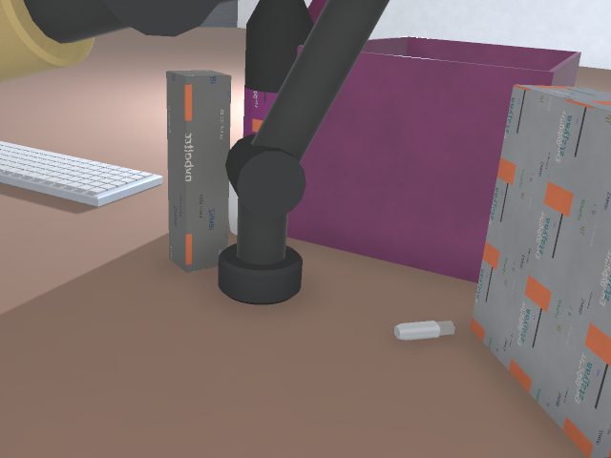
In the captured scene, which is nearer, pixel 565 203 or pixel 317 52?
pixel 565 203

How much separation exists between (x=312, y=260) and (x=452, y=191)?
0.166 metres

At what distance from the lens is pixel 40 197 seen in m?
0.817

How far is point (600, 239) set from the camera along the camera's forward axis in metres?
0.389

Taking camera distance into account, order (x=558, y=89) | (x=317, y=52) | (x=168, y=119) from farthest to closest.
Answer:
(x=168, y=119) > (x=317, y=52) > (x=558, y=89)

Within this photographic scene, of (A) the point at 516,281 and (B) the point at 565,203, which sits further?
(A) the point at 516,281

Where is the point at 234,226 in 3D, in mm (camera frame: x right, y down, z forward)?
(-84, -3, 733)

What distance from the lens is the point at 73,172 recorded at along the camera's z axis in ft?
2.876

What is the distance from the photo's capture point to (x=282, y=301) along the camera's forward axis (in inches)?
22.97

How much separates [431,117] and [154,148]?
0.623m

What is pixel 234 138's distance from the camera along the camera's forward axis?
1214mm

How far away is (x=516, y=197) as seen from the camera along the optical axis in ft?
1.578

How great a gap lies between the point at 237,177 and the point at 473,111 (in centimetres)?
24.2

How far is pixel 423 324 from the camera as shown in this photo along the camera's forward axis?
0.535 m

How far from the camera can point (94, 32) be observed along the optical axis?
1.119 ft

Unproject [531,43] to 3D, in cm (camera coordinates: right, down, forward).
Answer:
(129.7, -106.7, 356.9)

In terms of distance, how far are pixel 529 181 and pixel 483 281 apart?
10.7 centimetres
